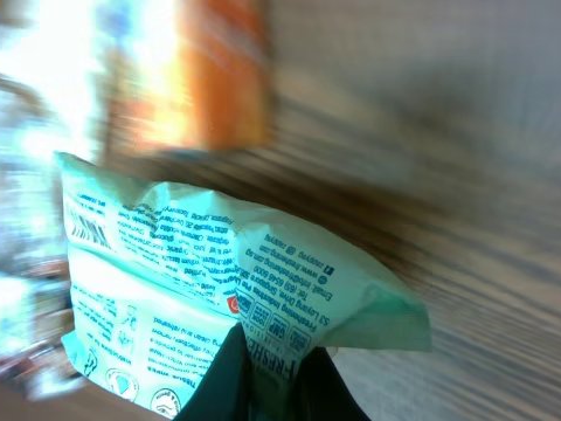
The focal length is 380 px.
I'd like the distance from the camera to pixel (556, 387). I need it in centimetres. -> About 12.5 cm.
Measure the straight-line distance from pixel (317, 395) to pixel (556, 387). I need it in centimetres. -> About 11.1 cm.
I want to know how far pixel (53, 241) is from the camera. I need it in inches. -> About 7.2 in.
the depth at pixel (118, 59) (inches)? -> About 6.6 in.
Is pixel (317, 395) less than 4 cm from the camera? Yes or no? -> No.
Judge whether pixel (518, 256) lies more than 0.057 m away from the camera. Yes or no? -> Yes.
